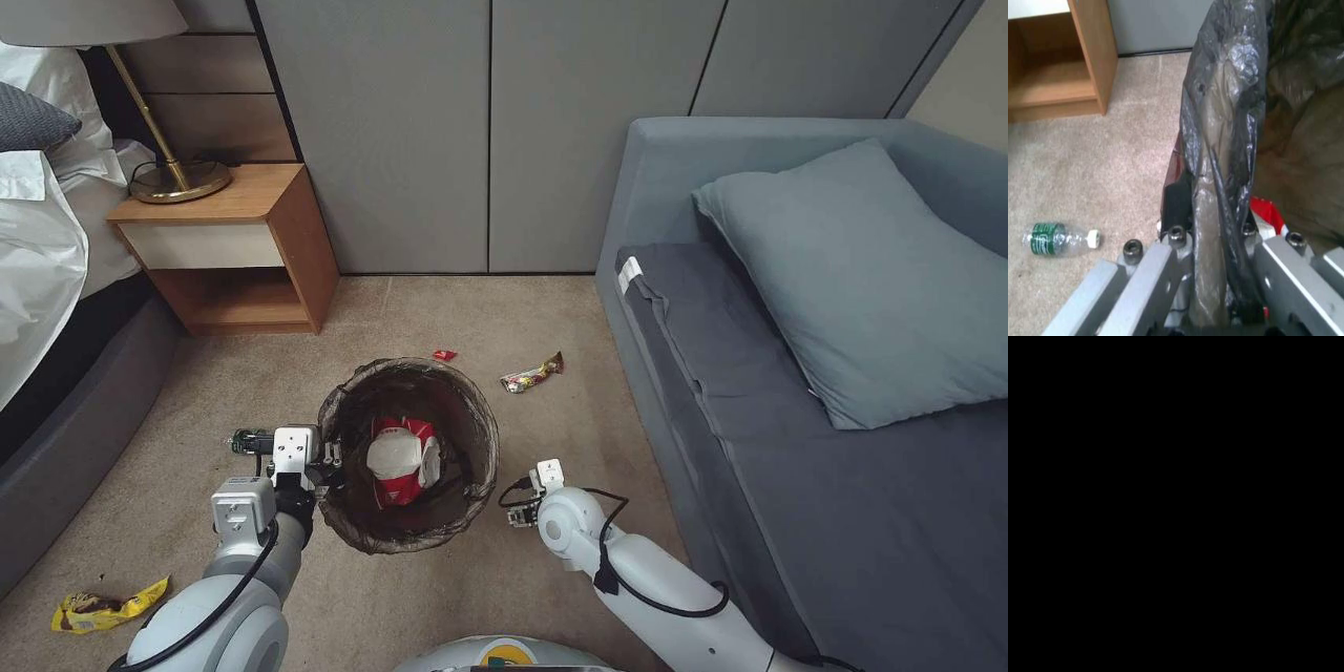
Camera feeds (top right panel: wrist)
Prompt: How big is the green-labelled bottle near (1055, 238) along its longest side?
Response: It's about 204 mm long.

